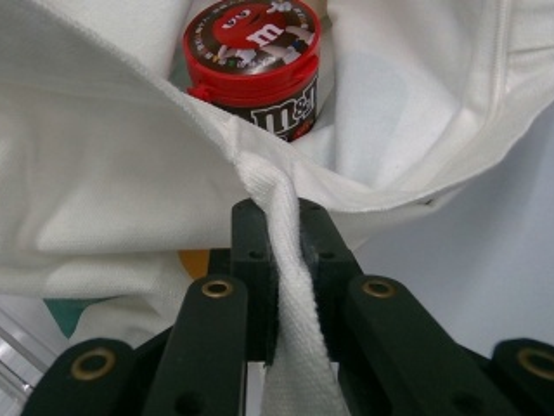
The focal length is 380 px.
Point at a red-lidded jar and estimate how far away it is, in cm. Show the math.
Position in the image: (251, 39)
Edges: (189, 71), (317, 71)
Apparent size = 317 - 189 = 128 px
Actual size ≈ 5.8 cm
Depth = focal length * actual size / apparent size = 380 * 5.8 / 128 = 17.2 cm
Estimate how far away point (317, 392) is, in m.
0.072
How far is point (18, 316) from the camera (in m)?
0.193
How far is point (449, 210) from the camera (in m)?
0.195
